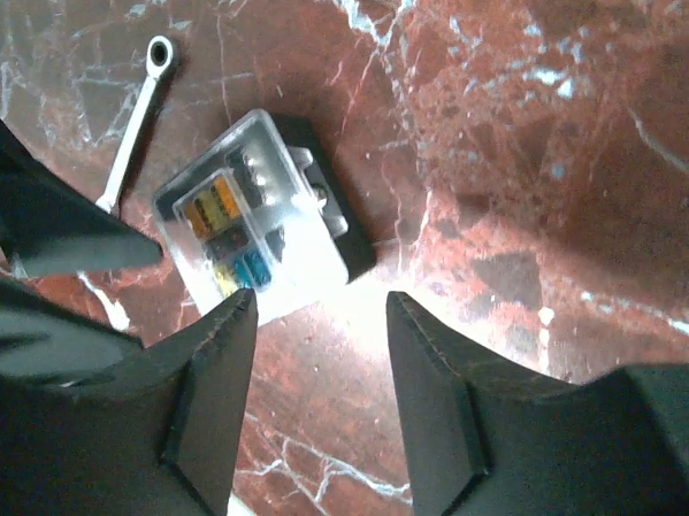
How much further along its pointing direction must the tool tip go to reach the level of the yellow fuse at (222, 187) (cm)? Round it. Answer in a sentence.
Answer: The along-axis distance from the fingertips to the yellow fuse at (222, 187) works out to 7 cm.
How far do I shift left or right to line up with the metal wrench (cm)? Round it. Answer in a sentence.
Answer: To line the gripper up with the metal wrench, it needs to move 9 cm left.
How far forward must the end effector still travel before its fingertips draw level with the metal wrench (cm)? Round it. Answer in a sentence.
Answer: The forward distance from the fingertips along the approach axis to the metal wrench is 16 cm.
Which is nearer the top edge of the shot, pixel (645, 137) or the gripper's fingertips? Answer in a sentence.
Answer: Pixel (645, 137) is nearer the top of the shot than the gripper's fingertips.
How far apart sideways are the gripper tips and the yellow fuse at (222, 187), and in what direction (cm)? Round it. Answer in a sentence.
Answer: To line the gripper up with the yellow fuse at (222, 187), it needs to move 4 cm left.
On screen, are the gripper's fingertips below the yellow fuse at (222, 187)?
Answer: Yes.
